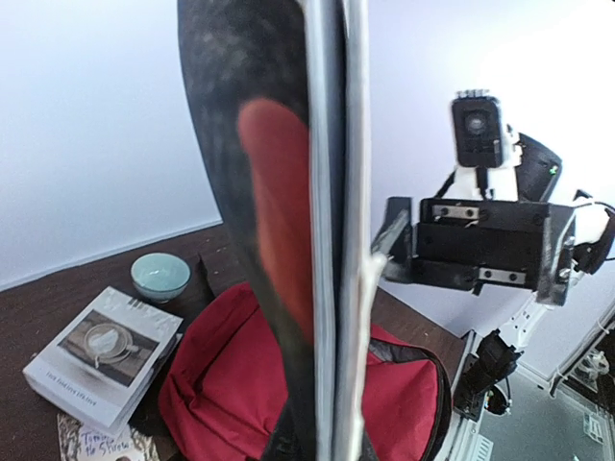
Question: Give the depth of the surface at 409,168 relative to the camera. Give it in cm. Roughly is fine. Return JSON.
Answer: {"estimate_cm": 79}

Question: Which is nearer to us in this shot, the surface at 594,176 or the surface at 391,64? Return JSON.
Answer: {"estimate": "surface at 594,176"}

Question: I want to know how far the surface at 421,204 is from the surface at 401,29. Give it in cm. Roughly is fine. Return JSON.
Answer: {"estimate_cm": 70}

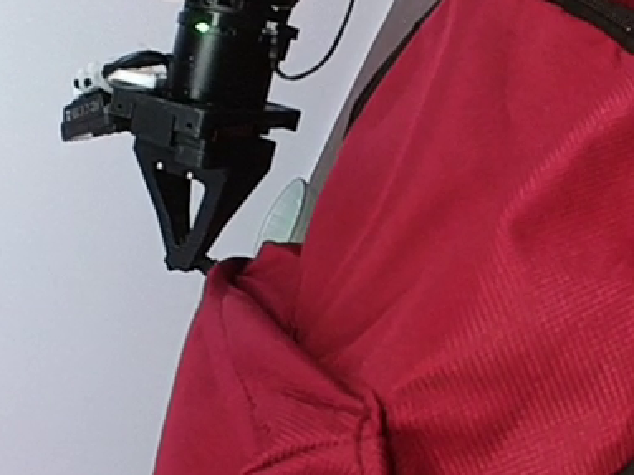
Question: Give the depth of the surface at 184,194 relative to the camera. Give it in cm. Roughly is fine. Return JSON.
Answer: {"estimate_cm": 32}

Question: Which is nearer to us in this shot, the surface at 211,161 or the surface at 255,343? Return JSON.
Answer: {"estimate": "surface at 255,343"}

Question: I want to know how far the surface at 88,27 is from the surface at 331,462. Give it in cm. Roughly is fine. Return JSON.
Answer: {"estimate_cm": 72}

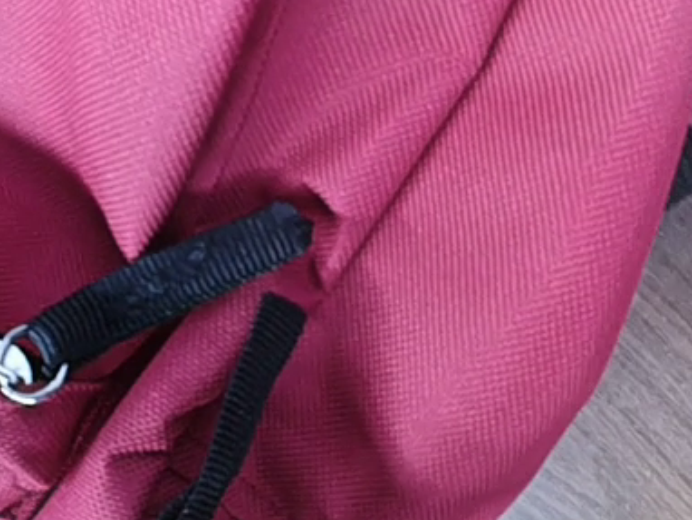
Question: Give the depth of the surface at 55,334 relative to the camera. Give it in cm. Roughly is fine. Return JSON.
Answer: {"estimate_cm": 10}

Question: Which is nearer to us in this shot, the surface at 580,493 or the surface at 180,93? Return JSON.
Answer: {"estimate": "surface at 180,93"}

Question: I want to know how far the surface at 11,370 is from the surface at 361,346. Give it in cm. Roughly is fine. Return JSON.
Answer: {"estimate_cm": 7}

